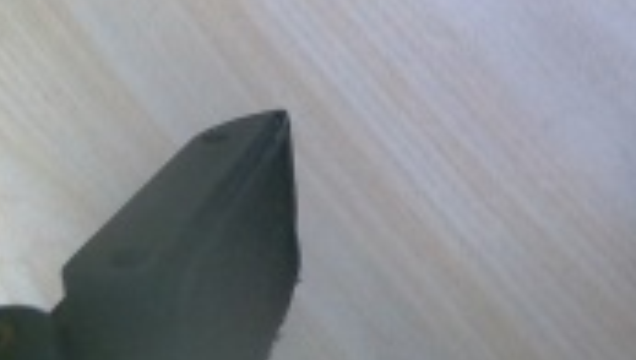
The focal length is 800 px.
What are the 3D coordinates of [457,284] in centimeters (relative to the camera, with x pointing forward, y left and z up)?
(15.3, -2.7, -2.0)

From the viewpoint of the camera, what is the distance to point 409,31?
15.8cm

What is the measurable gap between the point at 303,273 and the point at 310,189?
0.02 metres

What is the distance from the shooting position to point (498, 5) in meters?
0.15

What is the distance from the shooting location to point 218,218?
0.08m

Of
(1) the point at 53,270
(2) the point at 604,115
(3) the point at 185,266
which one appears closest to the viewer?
(3) the point at 185,266

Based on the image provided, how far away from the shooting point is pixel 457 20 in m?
0.15

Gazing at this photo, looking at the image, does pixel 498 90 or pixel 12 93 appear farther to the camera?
pixel 12 93

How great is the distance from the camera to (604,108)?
0.14 metres

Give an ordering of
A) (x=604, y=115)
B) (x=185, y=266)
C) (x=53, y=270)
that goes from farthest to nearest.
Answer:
(x=53, y=270) > (x=604, y=115) > (x=185, y=266)

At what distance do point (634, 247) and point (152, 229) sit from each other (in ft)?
0.32

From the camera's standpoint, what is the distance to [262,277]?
93 millimetres

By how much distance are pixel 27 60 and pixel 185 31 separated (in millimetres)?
35

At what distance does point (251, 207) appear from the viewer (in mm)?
89

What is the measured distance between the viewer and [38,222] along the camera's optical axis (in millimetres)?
181

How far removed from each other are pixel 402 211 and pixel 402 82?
2.5 cm

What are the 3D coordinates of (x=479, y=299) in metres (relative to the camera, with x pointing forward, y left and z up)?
(0.151, -0.031, -0.023)

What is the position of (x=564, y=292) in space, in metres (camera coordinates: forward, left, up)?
(0.146, -0.046, -0.021)

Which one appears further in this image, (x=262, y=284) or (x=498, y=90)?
(x=498, y=90)

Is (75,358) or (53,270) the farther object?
(53,270)

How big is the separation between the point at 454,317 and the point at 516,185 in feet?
0.09

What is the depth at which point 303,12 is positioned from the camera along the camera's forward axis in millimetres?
166
